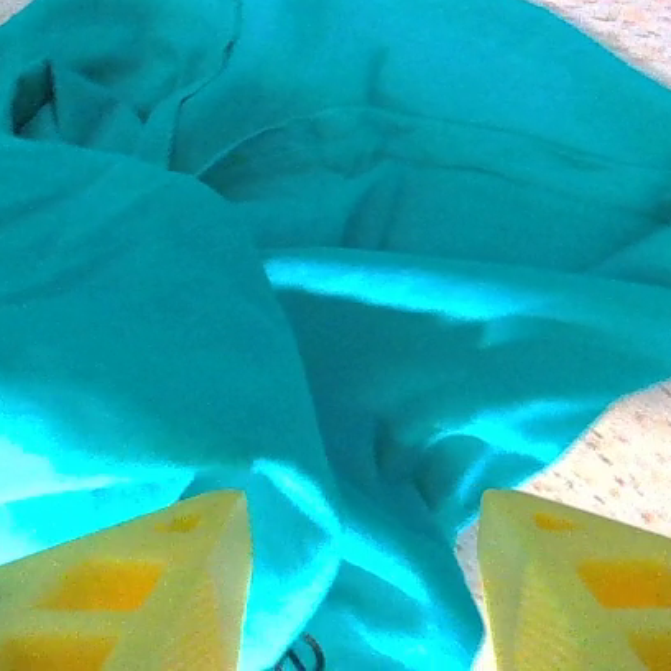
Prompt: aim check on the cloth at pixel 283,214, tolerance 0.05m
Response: yep

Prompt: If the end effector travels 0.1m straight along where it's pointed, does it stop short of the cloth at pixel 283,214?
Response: yep

